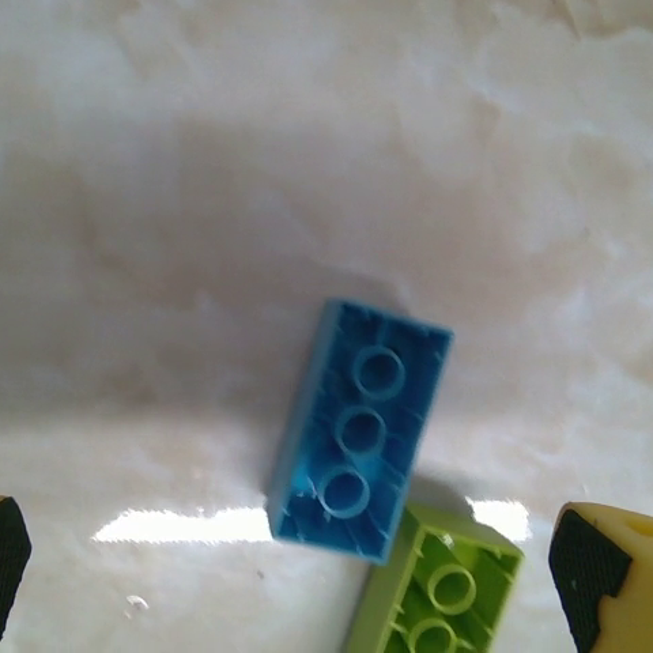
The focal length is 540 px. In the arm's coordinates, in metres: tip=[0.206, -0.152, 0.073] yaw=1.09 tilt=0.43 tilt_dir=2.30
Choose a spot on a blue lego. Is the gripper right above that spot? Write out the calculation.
Blue lego: pixel (359, 433)
Going straight down, the gripper lands at: (251, 435)
Error right in the picture ≈ 0.026 m
Error up in the picture ≈ 0.004 m
Picture right, in the arm's axes = (cos(yaw), sin(yaw)) = (cos(1.09), sin(1.09)) = (0.462, 0.887)
Picture up, in the arm's axes = (-sin(yaw), cos(yaw)) = (-0.887, 0.462)
Move = error right * picture right + error up * picture up = 0.026 * (0.462, 0.887) + 0.004 * (-0.887, 0.462) = (0.008, 0.025) m
New position = tip + move = (0.206, -0.152) + (0.008, 0.025) = (0.214, -0.127) m
Length of the move = sqrt(0.008^2 + 0.025^2) = 0.026 m
Lined up (within 0.02 m)? 0.026 >= 0.02, so no
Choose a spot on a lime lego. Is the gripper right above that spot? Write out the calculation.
Lime lego: pixel (441, 599)
Going straight down, the gripper lands at: (251, 435)
Error right in the picture ≈ 0.050 m
Error up in the picture ≈ -0.043 m
Picture right, in the arm's axes = (cos(yaw), sin(yaw)) = (cos(1.09), sin(1.09)) = (0.462, 0.887)
Picture up, in the arm's axes = (-sin(yaw), cos(yaw)) = (-0.887, 0.462)
Move = error right * picture right + error up * picture up = 0.050 * (0.462, 0.887) + (-0.043) * (-0.887, 0.462) = (0.061, 0.024) m
New position = tip + move = (0.206, -0.152) + (0.061, 0.024) = (0.267, -0.128) m
Length of the move = sqrt(0.061^2 + 0.024^2) = 0.066 m
Lined up (within 0.02 m)? 0.066 >= 0.02, so no
